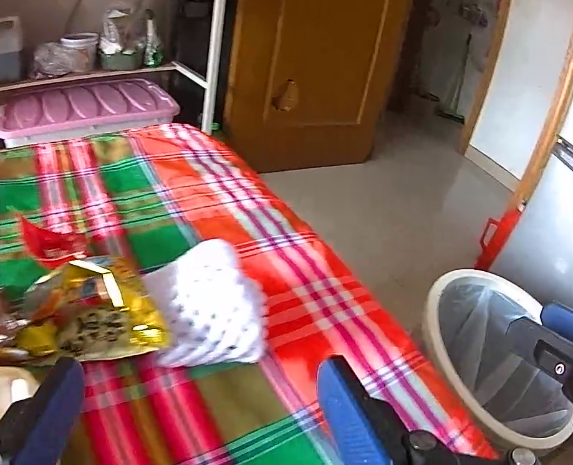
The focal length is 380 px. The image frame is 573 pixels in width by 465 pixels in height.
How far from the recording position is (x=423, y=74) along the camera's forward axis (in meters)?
2.964

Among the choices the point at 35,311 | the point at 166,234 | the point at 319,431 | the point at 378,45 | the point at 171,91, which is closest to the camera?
the point at 35,311

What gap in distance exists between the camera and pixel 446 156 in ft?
7.703

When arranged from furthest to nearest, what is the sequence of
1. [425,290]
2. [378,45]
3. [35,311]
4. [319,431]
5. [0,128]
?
[378,45]
[425,290]
[0,128]
[319,431]
[35,311]

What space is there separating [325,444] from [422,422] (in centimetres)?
7.0

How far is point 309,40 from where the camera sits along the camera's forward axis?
4.088 feet

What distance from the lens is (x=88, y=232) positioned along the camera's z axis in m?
0.274

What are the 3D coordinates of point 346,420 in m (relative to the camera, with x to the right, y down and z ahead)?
(0.018, 0.048, 0.092)

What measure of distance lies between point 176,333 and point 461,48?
3879mm

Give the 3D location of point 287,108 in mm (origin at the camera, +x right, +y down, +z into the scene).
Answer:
(16, -456, 1370)

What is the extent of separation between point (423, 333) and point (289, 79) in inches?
45.16

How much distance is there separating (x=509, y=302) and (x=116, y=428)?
18.94 inches

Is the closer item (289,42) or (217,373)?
(217,373)

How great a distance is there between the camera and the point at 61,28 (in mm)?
1007

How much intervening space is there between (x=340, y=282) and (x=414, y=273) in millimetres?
1025

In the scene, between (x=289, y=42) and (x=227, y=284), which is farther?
(x=289, y=42)

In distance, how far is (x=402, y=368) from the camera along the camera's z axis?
24.2cm

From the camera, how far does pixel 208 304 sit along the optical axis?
0.614 feet

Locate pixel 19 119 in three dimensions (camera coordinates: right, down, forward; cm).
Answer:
(-70.9, -33.2, 83.6)

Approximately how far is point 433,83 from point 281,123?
2.375 metres

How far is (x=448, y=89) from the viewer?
10.761 feet

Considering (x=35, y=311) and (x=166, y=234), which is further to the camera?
(x=166, y=234)

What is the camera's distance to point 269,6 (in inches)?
42.80
